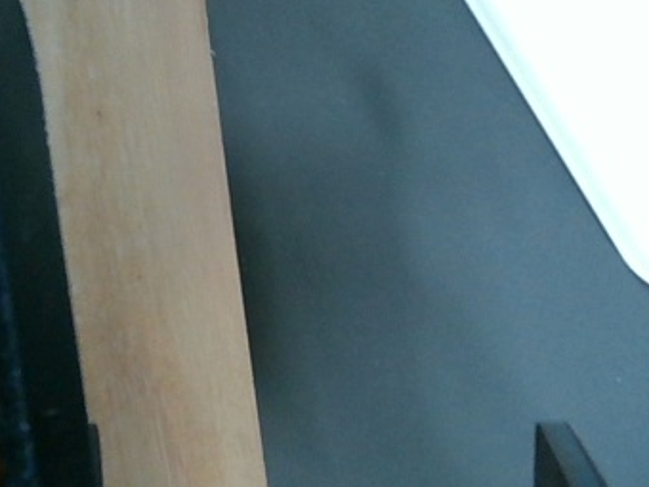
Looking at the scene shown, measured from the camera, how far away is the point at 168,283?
0.642ft

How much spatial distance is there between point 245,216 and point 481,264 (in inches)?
5.49

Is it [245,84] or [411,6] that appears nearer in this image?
[411,6]

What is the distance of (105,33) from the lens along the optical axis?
0.184 meters

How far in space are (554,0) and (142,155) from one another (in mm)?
217

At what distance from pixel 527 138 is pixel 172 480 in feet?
0.754

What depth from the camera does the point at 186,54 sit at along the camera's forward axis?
8.26 inches

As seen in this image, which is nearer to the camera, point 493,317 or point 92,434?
point 92,434

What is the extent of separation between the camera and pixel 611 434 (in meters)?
0.354

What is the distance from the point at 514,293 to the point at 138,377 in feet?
0.740

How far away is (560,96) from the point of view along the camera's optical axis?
0.328 meters

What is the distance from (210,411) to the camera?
20.5cm

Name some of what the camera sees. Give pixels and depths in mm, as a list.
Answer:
- handle [6, 281]: 104 mm
- grey bench [386, 300]: 394 mm

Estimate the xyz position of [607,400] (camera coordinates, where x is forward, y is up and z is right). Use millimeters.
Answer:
(351, -74, 135)

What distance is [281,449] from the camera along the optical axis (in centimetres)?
44.7

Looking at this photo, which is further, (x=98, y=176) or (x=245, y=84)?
(x=245, y=84)

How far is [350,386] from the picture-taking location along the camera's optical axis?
1.363 ft

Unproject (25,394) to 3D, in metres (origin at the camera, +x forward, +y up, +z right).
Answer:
(0.106, -0.021, -0.041)
